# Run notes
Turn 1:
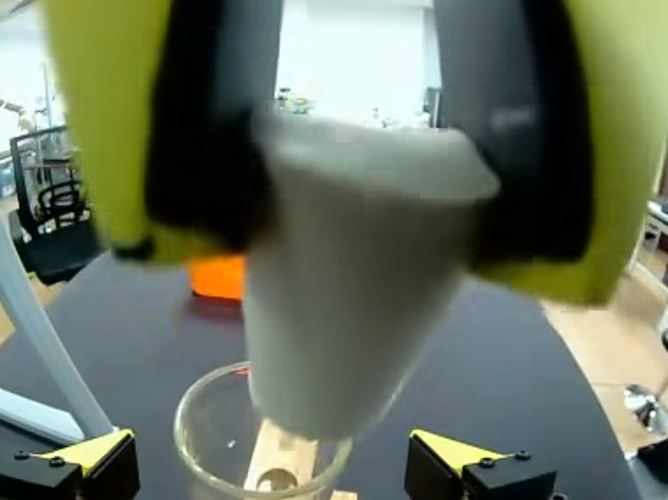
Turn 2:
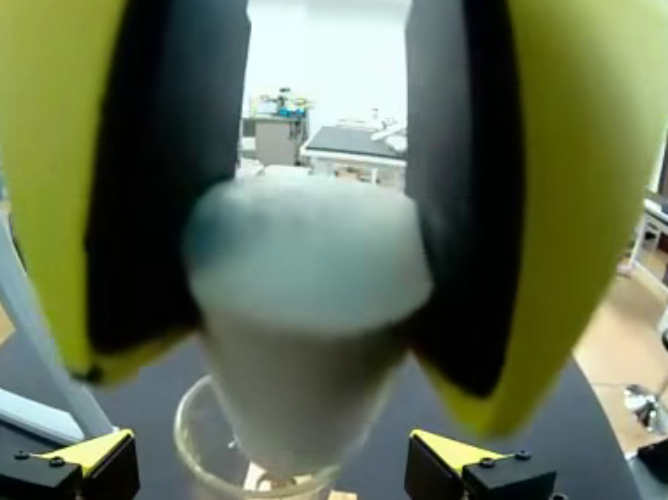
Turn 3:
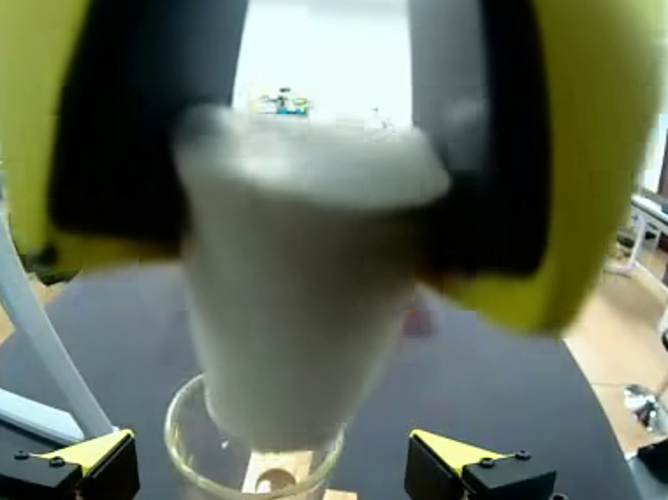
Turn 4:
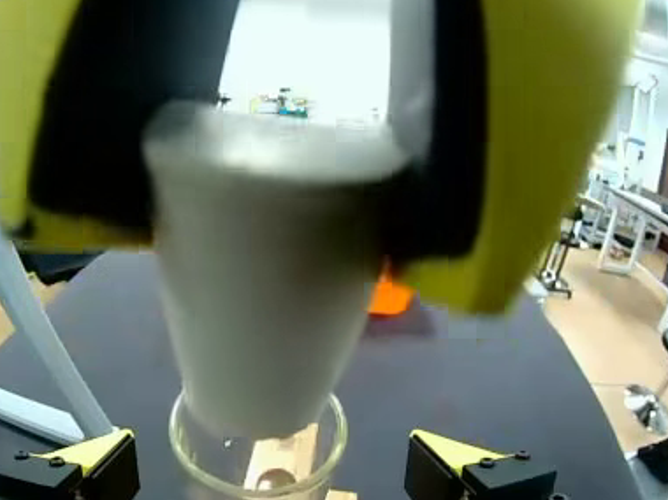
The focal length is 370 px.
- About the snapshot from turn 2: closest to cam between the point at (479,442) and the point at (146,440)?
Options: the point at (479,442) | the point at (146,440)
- the point at (146,440)
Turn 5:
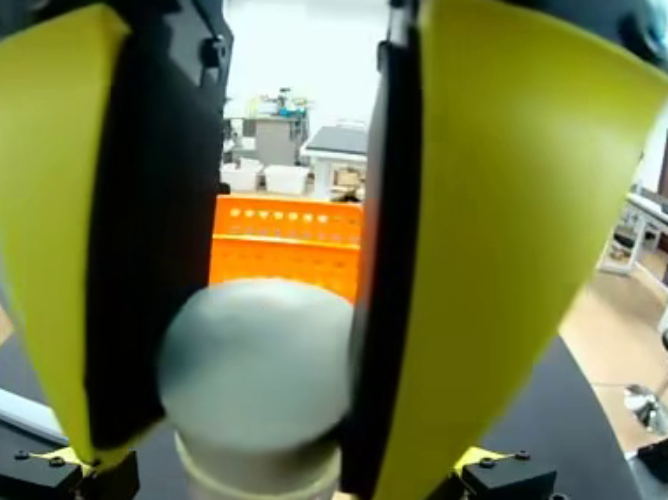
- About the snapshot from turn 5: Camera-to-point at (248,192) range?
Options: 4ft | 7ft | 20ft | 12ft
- 12ft
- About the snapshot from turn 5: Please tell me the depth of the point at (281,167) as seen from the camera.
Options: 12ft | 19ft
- 12ft
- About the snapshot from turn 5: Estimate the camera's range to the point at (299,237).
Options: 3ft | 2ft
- 2ft
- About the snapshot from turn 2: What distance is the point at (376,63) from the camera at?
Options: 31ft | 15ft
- 15ft
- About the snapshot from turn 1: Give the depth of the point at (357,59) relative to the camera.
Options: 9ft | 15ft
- 15ft
